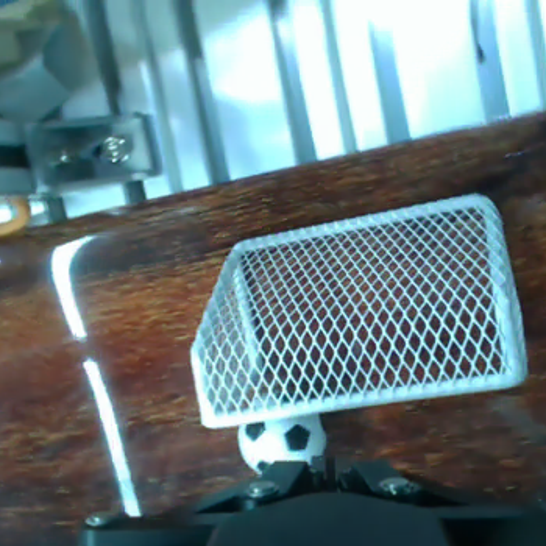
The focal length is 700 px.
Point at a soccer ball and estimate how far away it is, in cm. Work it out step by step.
Pixel: (283, 439)
Endpoints: (240, 450), (325, 433)
Size in pixels = sqrt((325 - 240)^2 + (450 - 433)^2) = 87 px
Real size ≈ 3.6 cm
Distance from the camera = focal length * real size / size in pixels = 700 * 3.6 / 87 = 29.0 cm
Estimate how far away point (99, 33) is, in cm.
31.0
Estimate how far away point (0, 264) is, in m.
0.336
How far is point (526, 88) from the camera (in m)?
0.267
